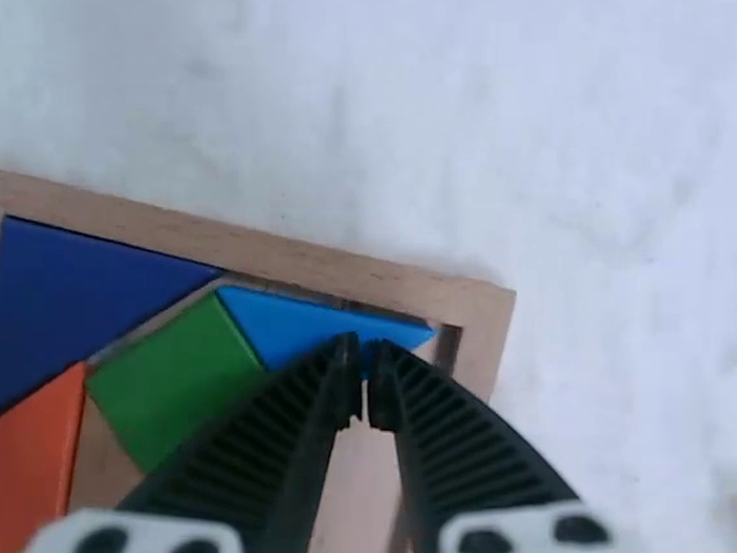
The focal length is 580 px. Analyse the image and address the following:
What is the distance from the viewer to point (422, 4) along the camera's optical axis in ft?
0.411

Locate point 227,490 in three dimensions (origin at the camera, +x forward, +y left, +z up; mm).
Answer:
(87, 21, -32)

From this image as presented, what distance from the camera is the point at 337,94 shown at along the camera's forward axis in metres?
0.127

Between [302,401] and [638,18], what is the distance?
4.22 inches

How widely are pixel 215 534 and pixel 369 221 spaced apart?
73 mm

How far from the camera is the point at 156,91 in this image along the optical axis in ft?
0.423

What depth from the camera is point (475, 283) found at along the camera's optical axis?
0.404ft

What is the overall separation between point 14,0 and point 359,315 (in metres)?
0.102

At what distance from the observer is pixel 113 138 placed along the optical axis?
0.426 ft

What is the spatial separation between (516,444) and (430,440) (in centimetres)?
1.4

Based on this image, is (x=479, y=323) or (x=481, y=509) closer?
(x=481, y=509)

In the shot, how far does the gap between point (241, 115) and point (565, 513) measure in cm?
10.0

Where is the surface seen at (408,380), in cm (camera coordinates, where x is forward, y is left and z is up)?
(11.1, -0.8, -2.0)

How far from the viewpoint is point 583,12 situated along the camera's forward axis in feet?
0.407

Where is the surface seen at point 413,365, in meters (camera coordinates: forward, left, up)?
(0.116, -0.009, -0.018)

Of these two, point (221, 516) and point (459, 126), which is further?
point (459, 126)

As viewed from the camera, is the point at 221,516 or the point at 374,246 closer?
the point at 221,516

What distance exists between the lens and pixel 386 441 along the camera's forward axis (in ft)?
0.435

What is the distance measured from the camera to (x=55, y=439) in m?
0.127

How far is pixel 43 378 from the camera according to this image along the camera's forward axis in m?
0.127
